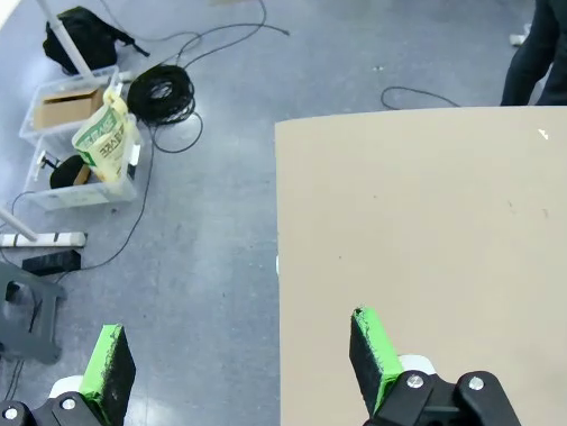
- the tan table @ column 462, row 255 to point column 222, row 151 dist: 4.5 ft.
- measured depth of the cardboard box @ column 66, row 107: 5.9 ft.
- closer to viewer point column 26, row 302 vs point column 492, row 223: Point column 492, row 223.
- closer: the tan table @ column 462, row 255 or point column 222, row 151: The tan table @ column 462, row 255.
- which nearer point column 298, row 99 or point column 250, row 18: Point column 298, row 99.
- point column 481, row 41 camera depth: 6.0 ft.
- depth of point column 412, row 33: 6.2 ft.
